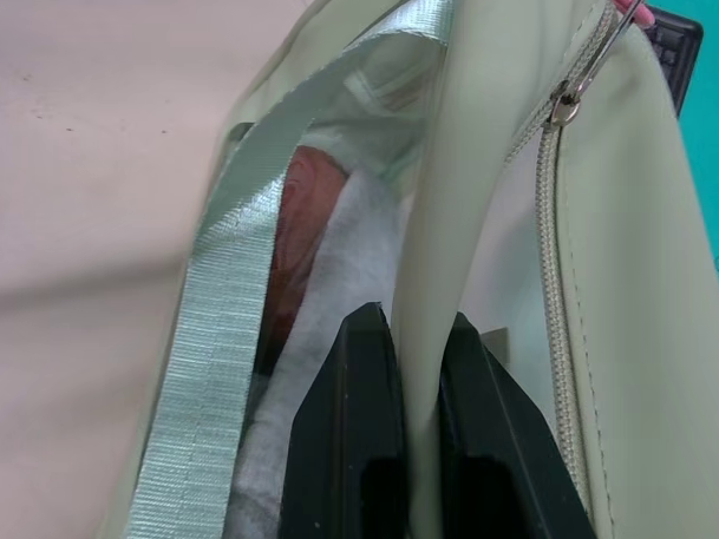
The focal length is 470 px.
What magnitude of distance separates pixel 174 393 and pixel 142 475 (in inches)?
0.61

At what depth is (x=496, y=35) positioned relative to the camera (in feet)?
0.230

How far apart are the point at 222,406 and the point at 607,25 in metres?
0.115

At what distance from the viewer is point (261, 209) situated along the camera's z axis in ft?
0.342

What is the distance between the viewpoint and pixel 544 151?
0.107m

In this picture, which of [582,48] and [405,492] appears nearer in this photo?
[405,492]

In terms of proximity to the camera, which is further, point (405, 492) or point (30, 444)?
point (30, 444)

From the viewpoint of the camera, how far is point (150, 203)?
192 mm

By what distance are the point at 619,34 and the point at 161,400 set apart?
0.422ft

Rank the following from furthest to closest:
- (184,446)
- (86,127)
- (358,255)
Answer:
(86,127), (358,255), (184,446)

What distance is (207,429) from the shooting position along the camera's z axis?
3.53 inches

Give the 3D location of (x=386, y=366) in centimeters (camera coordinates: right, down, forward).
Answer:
(0.4, 1.4, 6.6)

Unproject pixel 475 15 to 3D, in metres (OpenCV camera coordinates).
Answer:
(0.018, -0.039, 0.071)

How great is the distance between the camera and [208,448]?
88mm

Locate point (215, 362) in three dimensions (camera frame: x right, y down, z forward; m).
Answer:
(-0.029, 0.019, 0.095)

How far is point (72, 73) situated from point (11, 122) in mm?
34

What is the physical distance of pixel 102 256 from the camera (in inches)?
6.89

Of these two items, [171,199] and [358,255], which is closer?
[358,255]

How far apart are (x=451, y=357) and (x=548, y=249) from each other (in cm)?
4.4

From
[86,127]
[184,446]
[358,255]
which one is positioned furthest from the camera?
[86,127]

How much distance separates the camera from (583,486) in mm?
81

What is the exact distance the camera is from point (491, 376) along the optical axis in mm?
66
